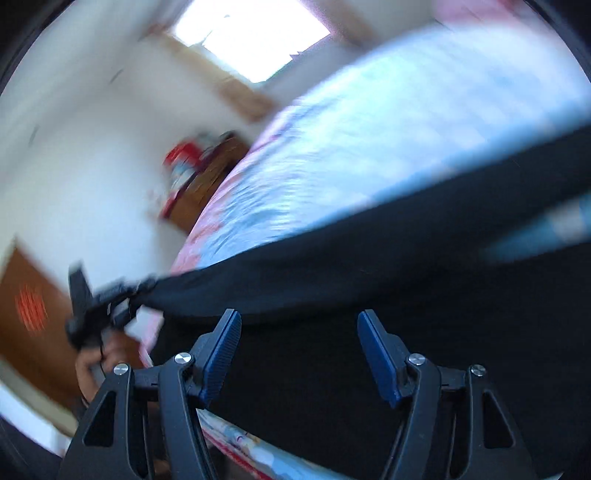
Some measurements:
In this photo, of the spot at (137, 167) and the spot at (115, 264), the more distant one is the spot at (137, 167).
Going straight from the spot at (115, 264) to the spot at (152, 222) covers 0.62 metres.
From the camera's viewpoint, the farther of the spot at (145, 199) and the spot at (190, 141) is the spot at (190, 141).
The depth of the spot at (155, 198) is 1.96 metres.
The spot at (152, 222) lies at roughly 2.03 metres from the camera.
